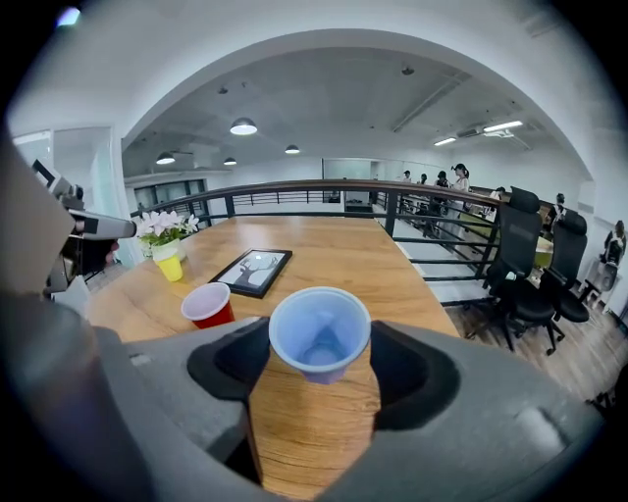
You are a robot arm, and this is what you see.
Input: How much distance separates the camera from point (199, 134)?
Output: Its depth is about 3117 mm.
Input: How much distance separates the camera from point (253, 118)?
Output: Its depth is about 3293 mm.
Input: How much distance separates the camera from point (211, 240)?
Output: Its depth is about 590 mm.
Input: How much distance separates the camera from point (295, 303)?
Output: Its depth is about 107 mm.
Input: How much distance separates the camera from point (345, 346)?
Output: Its depth is about 103 mm.
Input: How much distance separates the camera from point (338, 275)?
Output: Its depth is about 365 mm.
